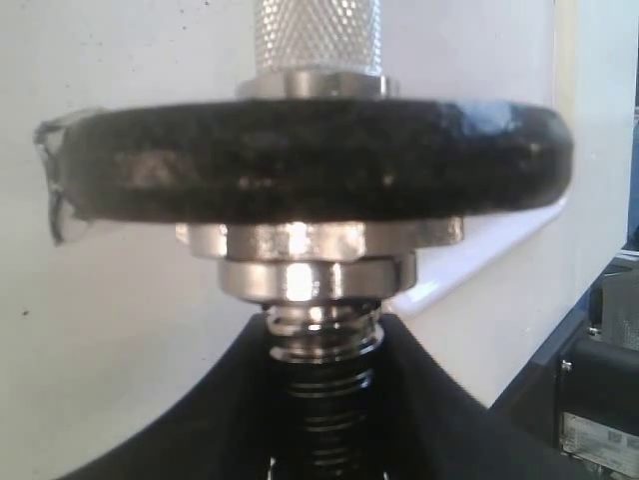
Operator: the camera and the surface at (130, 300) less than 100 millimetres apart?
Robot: no
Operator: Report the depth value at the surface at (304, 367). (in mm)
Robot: about 81 millimetres
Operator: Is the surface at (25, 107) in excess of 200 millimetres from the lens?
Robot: no
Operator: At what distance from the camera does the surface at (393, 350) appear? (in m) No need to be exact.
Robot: about 0.10 metres
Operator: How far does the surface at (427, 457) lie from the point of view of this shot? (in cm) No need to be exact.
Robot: about 6 centimetres
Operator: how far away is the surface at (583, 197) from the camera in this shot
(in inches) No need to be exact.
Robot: about 19 inches
